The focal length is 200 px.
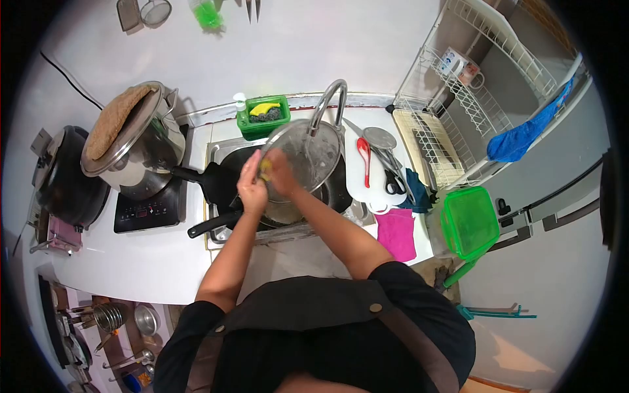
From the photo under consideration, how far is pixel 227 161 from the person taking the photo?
58.2 centimetres

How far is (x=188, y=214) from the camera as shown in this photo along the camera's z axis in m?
0.500

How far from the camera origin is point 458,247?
0.379m

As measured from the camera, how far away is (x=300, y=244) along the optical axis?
1.648 feet

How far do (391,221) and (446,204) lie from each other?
16.7 cm

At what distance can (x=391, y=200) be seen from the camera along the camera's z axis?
1.809 ft

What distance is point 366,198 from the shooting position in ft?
1.830

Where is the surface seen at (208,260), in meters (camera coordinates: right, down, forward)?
(-0.257, 0.158, 0.450)

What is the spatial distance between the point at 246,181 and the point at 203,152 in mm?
292

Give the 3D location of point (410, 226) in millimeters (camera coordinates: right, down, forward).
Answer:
(297, 82, 532)

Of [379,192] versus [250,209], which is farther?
[379,192]

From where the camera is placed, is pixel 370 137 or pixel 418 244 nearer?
pixel 418 244

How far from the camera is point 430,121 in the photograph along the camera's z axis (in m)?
0.713

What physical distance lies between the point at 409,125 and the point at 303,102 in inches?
16.33

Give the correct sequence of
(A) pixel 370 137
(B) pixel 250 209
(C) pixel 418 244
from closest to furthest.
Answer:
(B) pixel 250 209 → (C) pixel 418 244 → (A) pixel 370 137

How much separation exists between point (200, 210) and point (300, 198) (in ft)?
0.973

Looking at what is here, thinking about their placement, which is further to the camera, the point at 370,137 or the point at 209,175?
the point at 370,137

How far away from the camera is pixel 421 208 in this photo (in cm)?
55.5

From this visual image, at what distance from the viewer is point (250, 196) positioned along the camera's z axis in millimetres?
410

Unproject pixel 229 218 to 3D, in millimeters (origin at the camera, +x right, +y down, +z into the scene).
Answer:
(-226, 58, 538)

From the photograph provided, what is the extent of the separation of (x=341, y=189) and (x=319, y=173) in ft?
0.481

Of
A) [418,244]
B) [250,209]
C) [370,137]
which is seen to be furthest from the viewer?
[370,137]

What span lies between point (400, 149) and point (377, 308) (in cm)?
55.6
